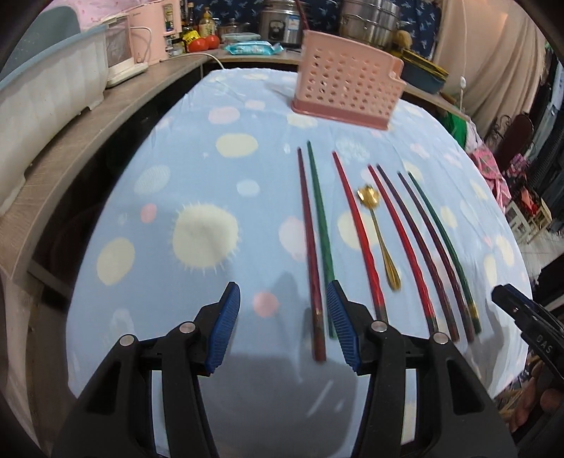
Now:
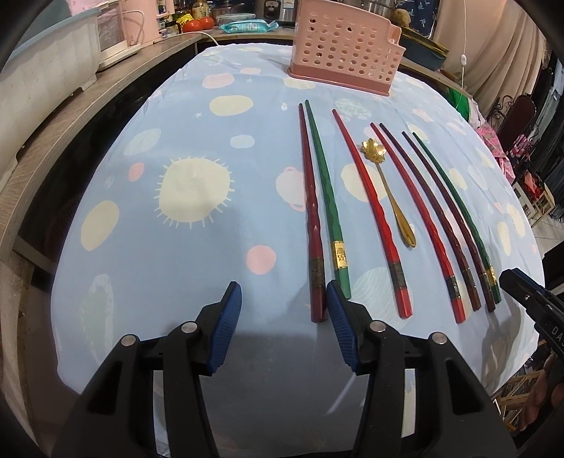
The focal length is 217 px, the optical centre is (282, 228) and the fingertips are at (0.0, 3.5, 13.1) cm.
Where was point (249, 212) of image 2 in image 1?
[255, 261]
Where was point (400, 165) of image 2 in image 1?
[393, 209]
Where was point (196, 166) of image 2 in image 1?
[206, 214]
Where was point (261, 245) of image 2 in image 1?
[266, 293]
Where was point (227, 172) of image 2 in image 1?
[235, 221]
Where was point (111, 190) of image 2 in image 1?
[124, 227]
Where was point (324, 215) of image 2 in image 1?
[321, 265]
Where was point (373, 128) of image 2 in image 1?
[370, 170]
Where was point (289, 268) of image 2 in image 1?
[289, 313]
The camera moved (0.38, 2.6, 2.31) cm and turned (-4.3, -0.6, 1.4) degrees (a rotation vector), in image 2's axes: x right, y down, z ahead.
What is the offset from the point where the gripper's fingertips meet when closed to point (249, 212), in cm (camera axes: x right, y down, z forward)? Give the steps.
In image 1: (255, 261)
Lens distortion: small
Without the rotation = (255, 261) rotated by (4.3, 0.6, -1.4) degrees = (258, 245)
Disparity in y = 245 - 212 = 33 px
Pixels from centre = 245 - 228 = 17 px
Depth = (focal length * move down - pixels from centre * move ahead) / disparity = (217 * 2.6 - 17 * 2.31) / 33 = (564.2 - 39.27) / 33 = 524.93 / 33 = 15.9 cm
Right of the camera = (x - centre x) * depth / focal length = (249 - 282) * 15.9 / 217 = -2.4 cm
Down from the camera = (y - centre y) * depth / focal length = (212 - 228) * 15.9 / 217 = -1.2 cm
From the fingertips = (right, down, depth) - fingertips = (-2.4, -1.2, 15.9) - (0.0, 3.5, 13.1) = (-2.4, -4.7, 2.8) cm
Between the fingers? no
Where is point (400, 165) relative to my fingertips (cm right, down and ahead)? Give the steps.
In image 1: (393, 209)
Lens distortion: too large to triangulate
Estimated depth: about 19.5 cm
Right of the camera: about 12.3 cm
Down from the camera: about -6.5 cm
From the fingertips = (right, down, depth) - fingertips = (12.3, -6.5, 19.5) - (0.0, 3.5, 13.1) = (12.3, -10.0, 6.4) cm
Between the fingers? no
